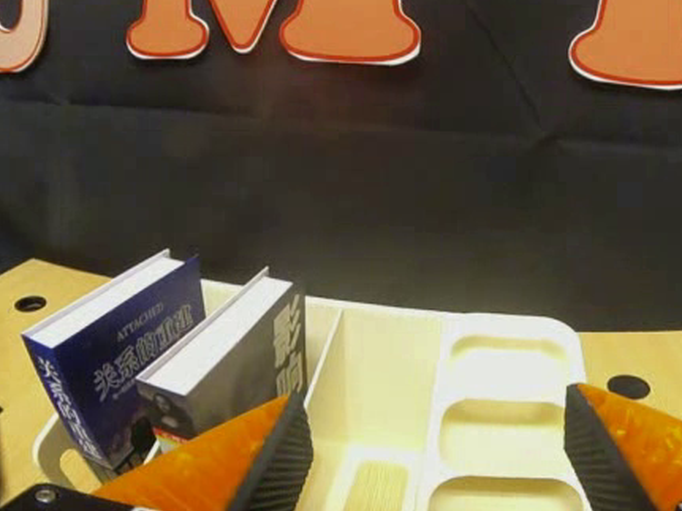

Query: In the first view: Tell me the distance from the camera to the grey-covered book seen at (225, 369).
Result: It's roughly 25.2cm from the lens.
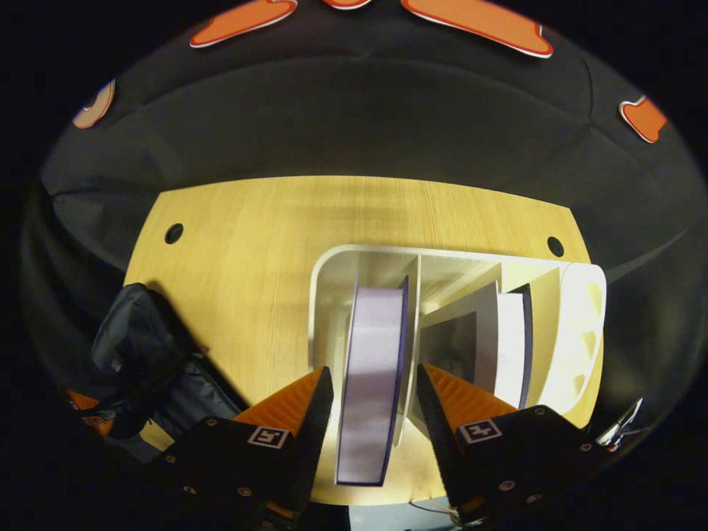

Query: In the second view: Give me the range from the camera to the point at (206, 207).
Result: The point at (206, 207) sits about 43.0cm away.
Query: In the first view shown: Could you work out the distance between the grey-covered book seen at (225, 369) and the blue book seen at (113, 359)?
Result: Approximately 8.7cm.
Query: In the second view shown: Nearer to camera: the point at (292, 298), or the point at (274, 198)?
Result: That's the point at (292, 298).
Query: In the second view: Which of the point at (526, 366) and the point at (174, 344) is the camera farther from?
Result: The point at (174, 344), by depth.
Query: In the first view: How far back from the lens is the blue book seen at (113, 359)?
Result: 28.4cm, roughly.
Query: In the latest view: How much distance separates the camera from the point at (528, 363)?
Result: Somewhere near 11.2cm.
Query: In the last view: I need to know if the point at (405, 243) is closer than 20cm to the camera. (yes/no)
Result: no
